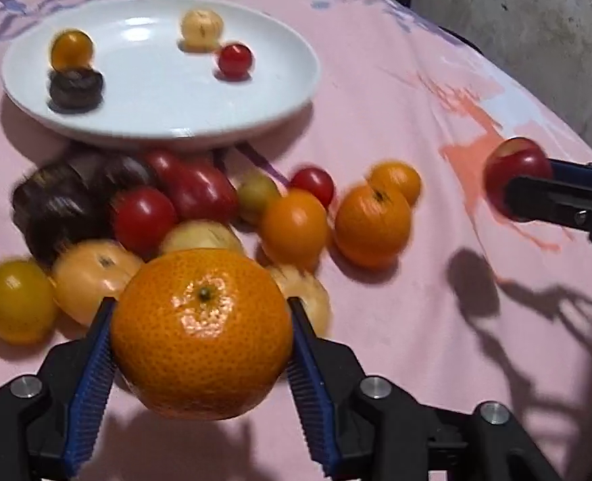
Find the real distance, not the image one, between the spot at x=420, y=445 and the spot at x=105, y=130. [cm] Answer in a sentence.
The Euclidean distance from the spot at x=420, y=445 to the spot at x=105, y=130 measures 21.4 centimeters.

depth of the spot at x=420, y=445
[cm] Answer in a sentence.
In this image, the depth of the spot at x=420, y=445 is roughly 6.7 centimeters.

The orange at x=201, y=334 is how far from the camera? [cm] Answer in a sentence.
As far as I can tell, the orange at x=201, y=334 is 8.8 centimeters from the camera.

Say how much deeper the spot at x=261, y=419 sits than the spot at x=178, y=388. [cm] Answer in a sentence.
Subtracting the depth of the spot at x=178, y=388 from that of the spot at x=261, y=419 gives 7.8 centimeters.

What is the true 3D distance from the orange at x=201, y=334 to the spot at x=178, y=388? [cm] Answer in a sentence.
A straight line from the orange at x=201, y=334 to the spot at x=178, y=388 would be 1.3 centimeters long.

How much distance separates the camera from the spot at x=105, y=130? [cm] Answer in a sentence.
From where the picture was taken, the spot at x=105, y=130 is about 20.8 centimeters away.

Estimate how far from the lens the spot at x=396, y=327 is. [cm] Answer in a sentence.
The distance between the lens and the spot at x=396, y=327 is 21.0 centimeters.

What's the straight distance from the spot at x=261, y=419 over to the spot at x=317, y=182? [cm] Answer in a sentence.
Taking depth into account, the spot at x=261, y=419 and the spot at x=317, y=182 are 13.1 centimeters apart.

